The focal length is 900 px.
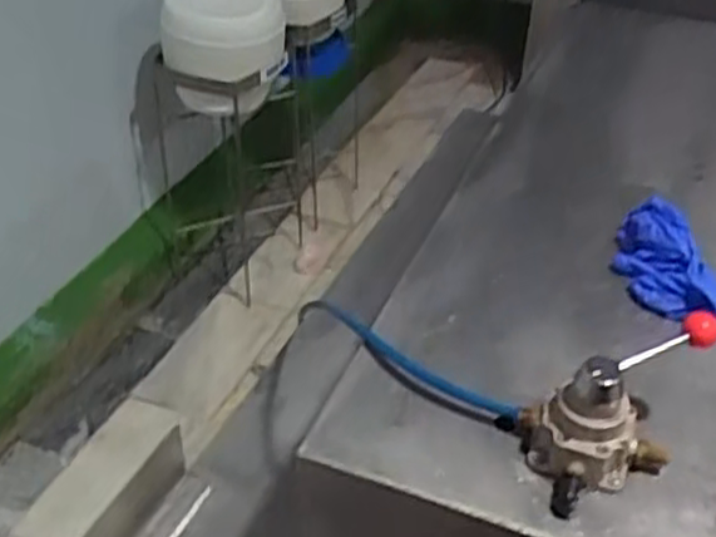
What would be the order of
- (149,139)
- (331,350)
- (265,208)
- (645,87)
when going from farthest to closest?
(265,208)
(149,139)
(645,87)
(331,350)

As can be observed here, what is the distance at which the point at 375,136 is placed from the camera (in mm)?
2841

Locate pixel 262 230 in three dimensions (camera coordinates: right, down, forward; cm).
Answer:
(-28.0, -11.2, 263.6)

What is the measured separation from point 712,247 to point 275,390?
48.6cm

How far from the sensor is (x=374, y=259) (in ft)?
3.83

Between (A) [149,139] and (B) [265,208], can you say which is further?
(B) [265,208]

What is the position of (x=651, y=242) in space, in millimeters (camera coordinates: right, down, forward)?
(256, -22, 788)

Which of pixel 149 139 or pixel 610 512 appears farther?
pixel 149 139

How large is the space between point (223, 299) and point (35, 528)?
30.47 inches

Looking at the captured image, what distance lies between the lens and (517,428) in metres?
0.64

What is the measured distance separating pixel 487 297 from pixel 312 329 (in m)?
0.33

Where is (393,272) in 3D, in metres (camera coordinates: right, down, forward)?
(0.046, 0.006, 1.189)

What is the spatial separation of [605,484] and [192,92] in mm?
1567

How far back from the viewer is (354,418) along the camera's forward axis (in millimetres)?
670

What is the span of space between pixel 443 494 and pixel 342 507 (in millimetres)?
92

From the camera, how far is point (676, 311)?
0.75 m

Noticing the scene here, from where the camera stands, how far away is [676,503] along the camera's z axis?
1.992ft

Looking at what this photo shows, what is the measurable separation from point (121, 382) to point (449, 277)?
58.84 inches

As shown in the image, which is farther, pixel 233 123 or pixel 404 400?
pixel 233 123

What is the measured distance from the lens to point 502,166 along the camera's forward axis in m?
0.94

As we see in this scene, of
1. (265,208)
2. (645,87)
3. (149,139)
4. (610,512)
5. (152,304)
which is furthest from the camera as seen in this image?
(265,208)

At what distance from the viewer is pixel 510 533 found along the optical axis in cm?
59.6

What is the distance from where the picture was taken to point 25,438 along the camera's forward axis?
6.346 ft
